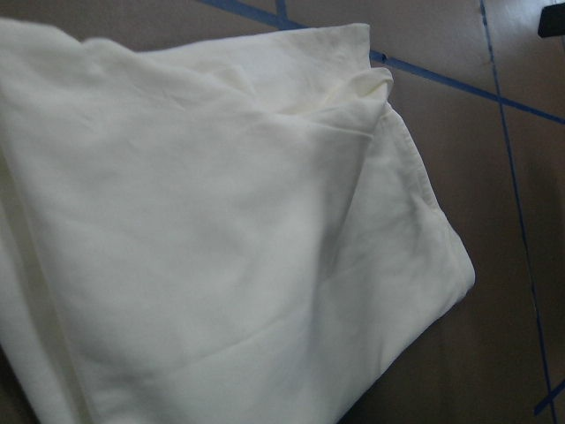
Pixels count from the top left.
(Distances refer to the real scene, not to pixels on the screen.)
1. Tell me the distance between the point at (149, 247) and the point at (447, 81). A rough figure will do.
Approximately 0.40 meters.
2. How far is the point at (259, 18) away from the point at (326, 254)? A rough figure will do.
~0.17 meters
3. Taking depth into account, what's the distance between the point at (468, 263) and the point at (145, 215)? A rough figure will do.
Estimated: 0.30 meters.
